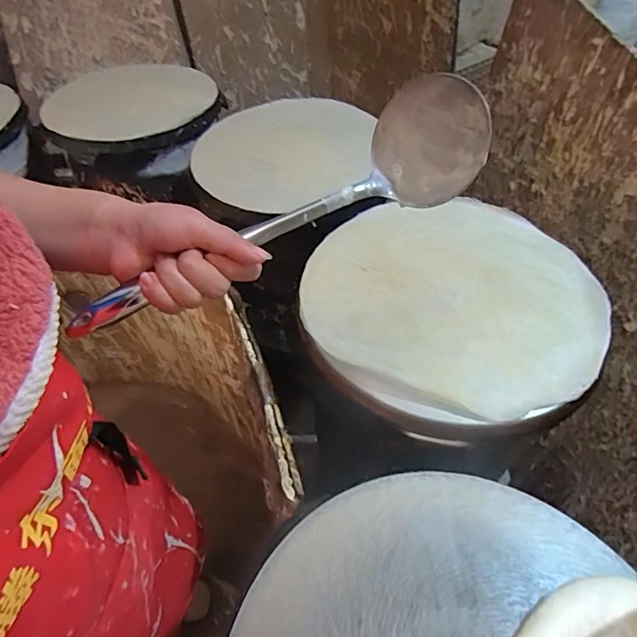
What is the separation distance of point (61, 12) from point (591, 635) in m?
2.106

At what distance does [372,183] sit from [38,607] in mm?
386

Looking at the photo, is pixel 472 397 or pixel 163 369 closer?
pixel 472 397

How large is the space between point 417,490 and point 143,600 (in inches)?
12.51

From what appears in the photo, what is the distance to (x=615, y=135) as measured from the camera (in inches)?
33.52

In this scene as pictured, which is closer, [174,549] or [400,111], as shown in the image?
[400,111]

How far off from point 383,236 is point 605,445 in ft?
1.765

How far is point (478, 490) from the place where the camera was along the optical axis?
48.2 centimetres

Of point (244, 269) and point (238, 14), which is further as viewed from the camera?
point (238, 14)

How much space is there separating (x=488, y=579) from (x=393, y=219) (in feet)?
1.654

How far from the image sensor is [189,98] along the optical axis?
1.056 m

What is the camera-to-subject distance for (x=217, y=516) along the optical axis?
4.422 feet

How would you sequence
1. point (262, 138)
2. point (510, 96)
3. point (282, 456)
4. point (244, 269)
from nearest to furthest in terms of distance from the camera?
point (244, 269)
point (282, 456)
point (262, 138)
point (510, 96)

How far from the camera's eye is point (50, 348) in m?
0.222

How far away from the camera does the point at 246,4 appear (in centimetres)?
182.8

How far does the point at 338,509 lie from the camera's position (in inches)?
18.47

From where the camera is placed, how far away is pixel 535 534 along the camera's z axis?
1.490ft

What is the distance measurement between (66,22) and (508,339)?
1.847m

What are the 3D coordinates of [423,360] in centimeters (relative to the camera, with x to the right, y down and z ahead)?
(12.2, 4.8, 56.5)

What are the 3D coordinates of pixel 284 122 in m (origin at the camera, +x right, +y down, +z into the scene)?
(-0.074, -0.418, 0.998)

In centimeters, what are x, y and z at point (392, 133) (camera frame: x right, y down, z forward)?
(6.0, -15.1, 38.5)

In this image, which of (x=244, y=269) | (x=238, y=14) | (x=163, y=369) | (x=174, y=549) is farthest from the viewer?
(x=238, y=14)

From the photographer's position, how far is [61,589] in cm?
34.9
